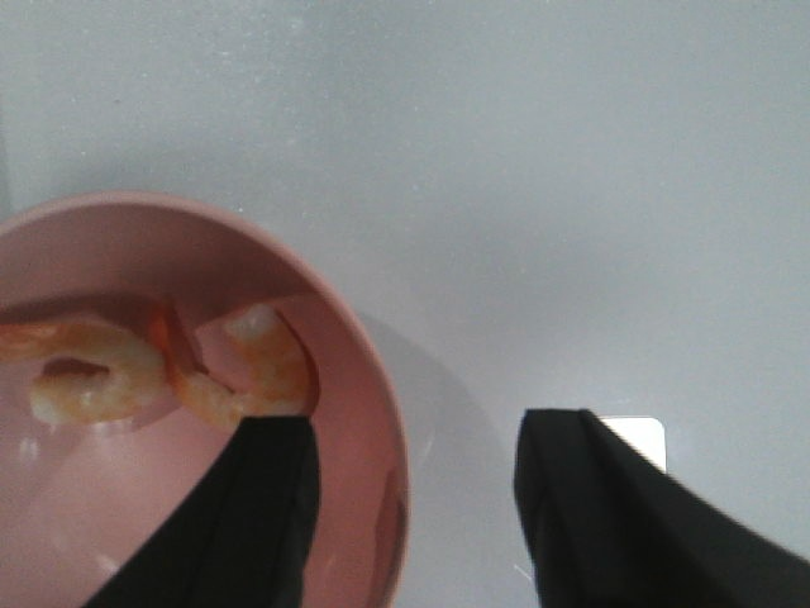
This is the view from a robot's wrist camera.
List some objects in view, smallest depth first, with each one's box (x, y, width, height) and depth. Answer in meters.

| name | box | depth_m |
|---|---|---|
| orange shrimp | [0, 322, 166, 102] | 0.184 |
| orange shrimp | [152, 303, 163, 128] | 0.185 |
| white rectangular object | [600, 417, 67, 55] | 0.190 |
| pink bowl | [0, 191, 408, 417] | 0.191 |

